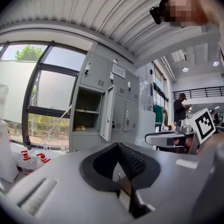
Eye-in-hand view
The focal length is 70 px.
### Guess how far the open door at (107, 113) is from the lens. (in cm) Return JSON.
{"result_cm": 52.7}

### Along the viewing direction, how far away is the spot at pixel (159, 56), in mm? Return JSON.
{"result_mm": 1109}

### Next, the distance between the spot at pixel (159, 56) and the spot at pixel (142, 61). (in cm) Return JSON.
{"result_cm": 47.6}

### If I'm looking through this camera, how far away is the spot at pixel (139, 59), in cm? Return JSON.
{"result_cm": 147.8}

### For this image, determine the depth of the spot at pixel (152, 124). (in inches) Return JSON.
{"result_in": 45.6}

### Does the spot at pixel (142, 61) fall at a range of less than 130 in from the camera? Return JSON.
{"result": true}

